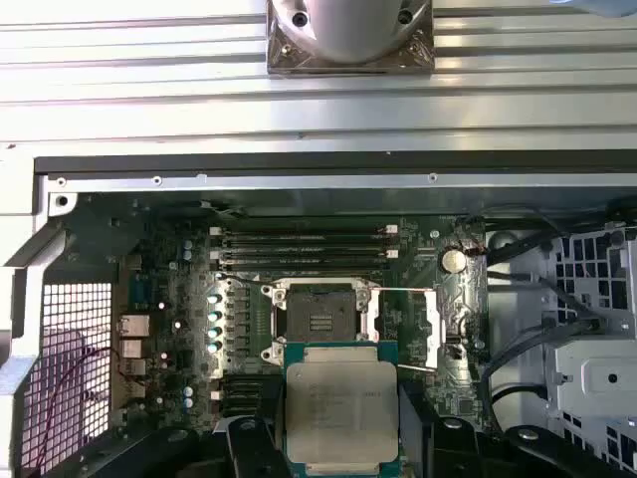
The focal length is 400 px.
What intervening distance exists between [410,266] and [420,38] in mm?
212

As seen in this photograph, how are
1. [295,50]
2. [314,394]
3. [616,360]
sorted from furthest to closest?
[295,50] → [616,360] → [314,394]

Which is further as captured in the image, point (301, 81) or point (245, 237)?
point (301, 81)

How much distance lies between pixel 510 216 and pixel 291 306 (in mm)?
211

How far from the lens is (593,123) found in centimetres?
36.3

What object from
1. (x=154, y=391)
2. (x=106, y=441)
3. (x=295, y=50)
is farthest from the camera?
(x=295, y=50)

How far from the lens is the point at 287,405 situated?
0.15m

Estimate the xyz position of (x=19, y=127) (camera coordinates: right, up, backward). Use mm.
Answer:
(-285, 111, -375)

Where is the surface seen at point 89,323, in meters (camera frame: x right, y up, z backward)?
(-0.161, -0.057, -0.278)

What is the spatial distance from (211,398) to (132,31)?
0.35 m

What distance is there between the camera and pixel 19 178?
0.20 m

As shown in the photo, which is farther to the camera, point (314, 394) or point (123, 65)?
point (123, 65)

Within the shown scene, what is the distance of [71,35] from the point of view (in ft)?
1.26

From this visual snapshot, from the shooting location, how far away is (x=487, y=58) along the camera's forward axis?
37.2 cm

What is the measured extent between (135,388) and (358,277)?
0.21 metres

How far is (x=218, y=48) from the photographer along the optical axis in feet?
1.25

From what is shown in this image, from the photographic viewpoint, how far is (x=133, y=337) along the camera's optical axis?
31.6 centimetres

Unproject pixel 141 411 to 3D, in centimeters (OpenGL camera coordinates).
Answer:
(-14.7, -14.2, -33.0)

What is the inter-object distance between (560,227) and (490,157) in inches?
7.01

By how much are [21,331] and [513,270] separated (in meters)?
0.37

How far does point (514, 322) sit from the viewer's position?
0.35m

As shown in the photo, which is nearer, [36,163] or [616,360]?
[36,163]

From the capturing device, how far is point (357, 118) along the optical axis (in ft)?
1.22
